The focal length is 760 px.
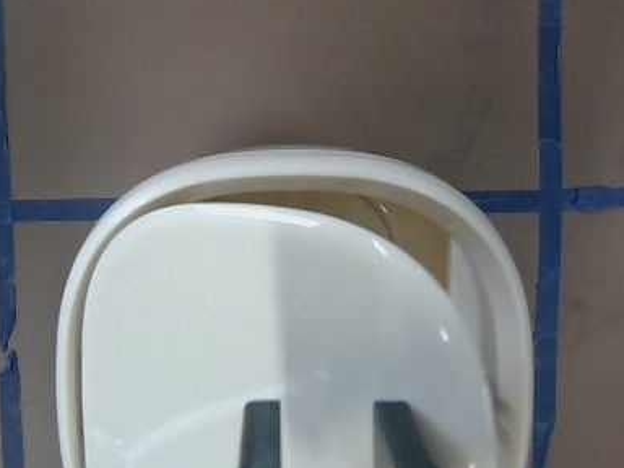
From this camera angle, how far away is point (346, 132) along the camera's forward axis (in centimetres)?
32.1

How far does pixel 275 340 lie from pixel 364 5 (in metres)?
0.17

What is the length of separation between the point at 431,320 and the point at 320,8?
16.7cm

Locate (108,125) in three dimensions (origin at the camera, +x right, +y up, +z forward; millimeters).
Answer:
(-88, 46, 319)

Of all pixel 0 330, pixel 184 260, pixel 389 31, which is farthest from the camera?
pixel 0 330

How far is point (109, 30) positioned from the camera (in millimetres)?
312

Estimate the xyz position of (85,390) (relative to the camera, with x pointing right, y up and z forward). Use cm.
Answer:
(-6.1, -4.2, 20.4)

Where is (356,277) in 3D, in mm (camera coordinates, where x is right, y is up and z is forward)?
(11, -11, 193)

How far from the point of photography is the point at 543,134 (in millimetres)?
324

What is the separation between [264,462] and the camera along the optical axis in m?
0.14

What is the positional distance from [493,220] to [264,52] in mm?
121

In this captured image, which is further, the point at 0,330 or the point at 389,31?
the point at 0,330

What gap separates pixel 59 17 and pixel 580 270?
249 mm

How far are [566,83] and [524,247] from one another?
0.235 feet

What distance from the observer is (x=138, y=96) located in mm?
317

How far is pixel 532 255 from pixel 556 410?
70mm

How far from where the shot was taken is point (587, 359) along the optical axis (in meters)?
0.34

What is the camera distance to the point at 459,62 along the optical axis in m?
0.32

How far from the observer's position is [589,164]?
327 mm

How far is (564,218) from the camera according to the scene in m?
0.33

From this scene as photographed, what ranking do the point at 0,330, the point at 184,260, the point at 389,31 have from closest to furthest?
the point at 184,260, the point at 389,31, the point at 0,330

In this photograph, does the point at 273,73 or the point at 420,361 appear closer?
the point at 420,361

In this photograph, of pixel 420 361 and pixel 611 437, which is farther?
pixel 611 437
